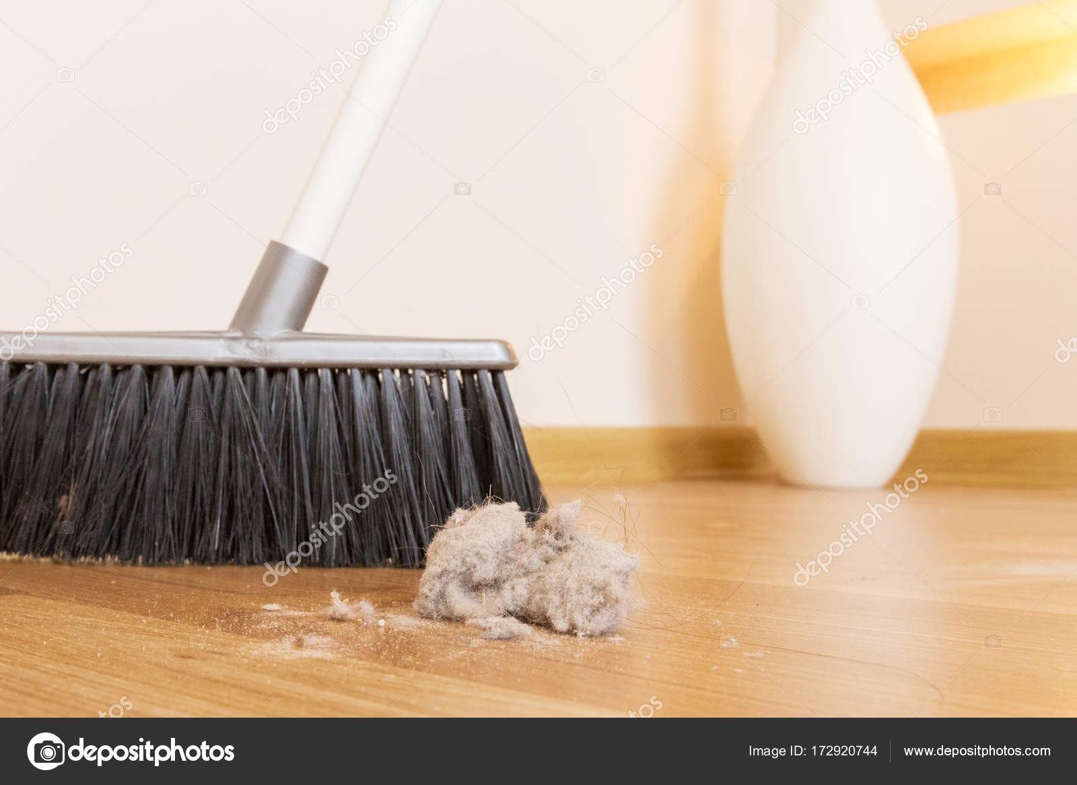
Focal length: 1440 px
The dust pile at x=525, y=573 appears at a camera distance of 0.54 m.
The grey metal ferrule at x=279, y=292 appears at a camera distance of 0.72 m.
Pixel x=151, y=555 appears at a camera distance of 0.65 m.
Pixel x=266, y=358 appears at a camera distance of 0.69 m.
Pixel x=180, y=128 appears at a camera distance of 0.95 m.
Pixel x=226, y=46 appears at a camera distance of 0.97 m.
